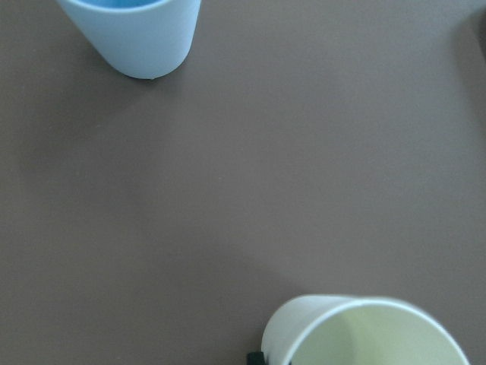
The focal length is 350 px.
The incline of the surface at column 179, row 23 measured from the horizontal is 82°.
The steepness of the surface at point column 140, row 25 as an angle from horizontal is 83°.
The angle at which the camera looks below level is 78°.
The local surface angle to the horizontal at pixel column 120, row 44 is 82°.
